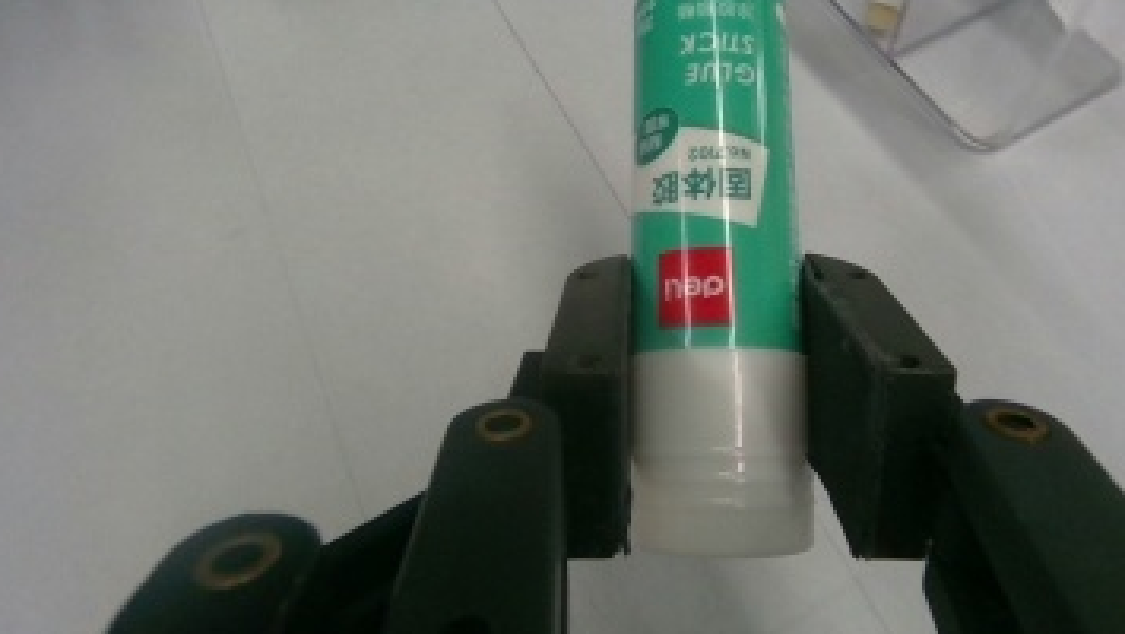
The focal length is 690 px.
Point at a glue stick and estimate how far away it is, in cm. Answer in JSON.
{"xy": [724, 499], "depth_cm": 7.3}
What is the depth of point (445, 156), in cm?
20.8
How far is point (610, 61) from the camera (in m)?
0.220
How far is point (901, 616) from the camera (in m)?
0.146
